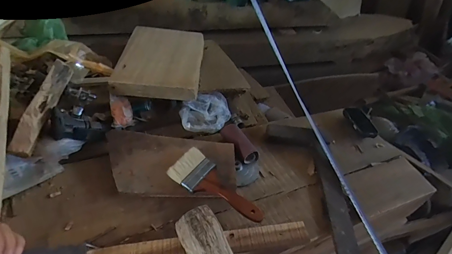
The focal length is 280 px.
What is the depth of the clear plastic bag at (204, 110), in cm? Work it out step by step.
Edges: (178, 113), (231, 113)
Actual size ≈ 12.5 cm
Size in pixels = 231 - 178 = 53 px
Distance = focal length * actual size / size in pixels = 280 * 12.5 / 53 = 66.0 cm
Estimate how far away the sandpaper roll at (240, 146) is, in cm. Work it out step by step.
Edges: (226, 125), (252, 162)
Actual size ≈ 10.1 cm
Size in pixels = sqrt((252 - 226)^2 + (162 - 125)^2) = 45 px
Distance = focal length * actual size / size in pixels = 280 * 10.1 / 45 = 62.8 cm
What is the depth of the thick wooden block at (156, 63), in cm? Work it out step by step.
Edges: (109, 77), (199, 77)
Actual size ≈ 23.1 cm
Size in pixels = 199 - 109 = 90 px
Distance = focal length * actual size / size in pixels = 280 * 23.1 / 90 = 71.9 cm
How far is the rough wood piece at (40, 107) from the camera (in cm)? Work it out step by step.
Edges: (65, 62), (16, 155)
Actual size ≈ 20.2 cm
Size in pixels = sqrt((65 - 16)^2 + (155 - 62)^2) = 105 px
Distance = focal length * actual size / size in pixels = 280 * 20.2 / 105 = 53.9 cm
